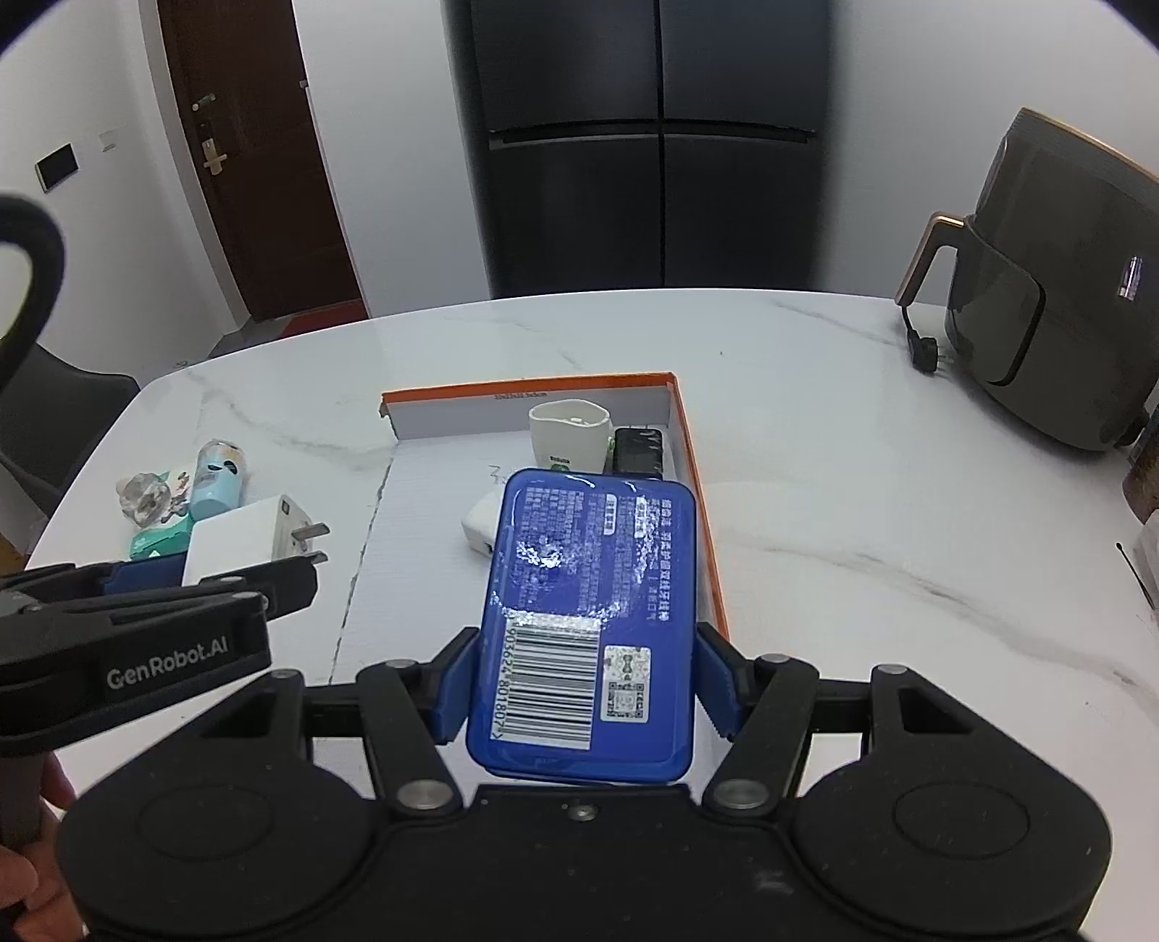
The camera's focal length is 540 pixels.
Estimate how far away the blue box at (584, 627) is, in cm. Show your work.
Actual size ≈ 5.0 cm
Endpoints: (483, 620), (693, 635)
Apparent size = √((693 - 483)² + (635 - 620)²) = 211 px
Depth = focal length × actual size / apparent size = 540 × 5.0 / 211 = 12.8 cm
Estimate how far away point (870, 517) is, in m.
0.35
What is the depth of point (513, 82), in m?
0.93
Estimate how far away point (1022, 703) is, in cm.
24.1
